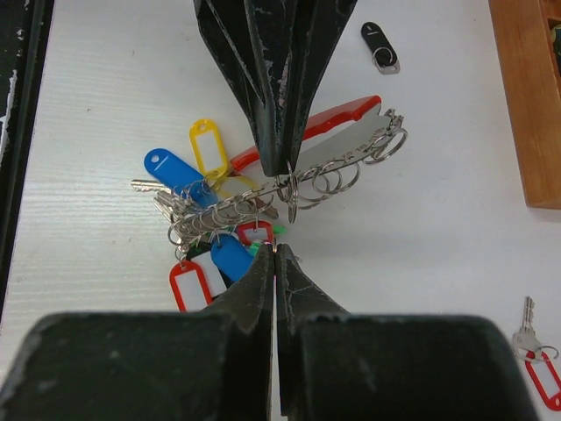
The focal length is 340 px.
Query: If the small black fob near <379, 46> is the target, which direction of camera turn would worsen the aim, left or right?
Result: left
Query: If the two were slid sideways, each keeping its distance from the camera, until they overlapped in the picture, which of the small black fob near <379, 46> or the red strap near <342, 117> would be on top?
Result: the red strap
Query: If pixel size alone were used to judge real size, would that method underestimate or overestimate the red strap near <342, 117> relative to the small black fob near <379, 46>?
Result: overestimate
